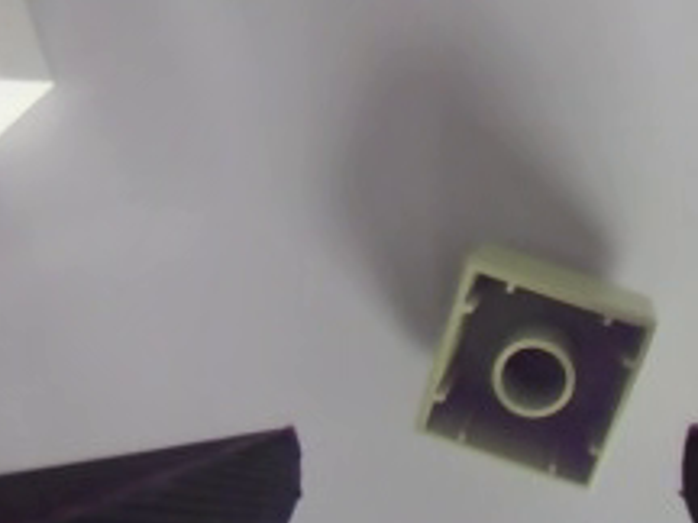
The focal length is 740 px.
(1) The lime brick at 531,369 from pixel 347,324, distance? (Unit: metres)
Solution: 0.043 m
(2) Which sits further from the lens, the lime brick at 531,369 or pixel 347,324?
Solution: Pixel 347,324
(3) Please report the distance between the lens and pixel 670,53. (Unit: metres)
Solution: 0.117 m
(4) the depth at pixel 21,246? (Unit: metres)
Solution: 0.175 m
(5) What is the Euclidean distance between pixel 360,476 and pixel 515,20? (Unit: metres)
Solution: 0.097 m
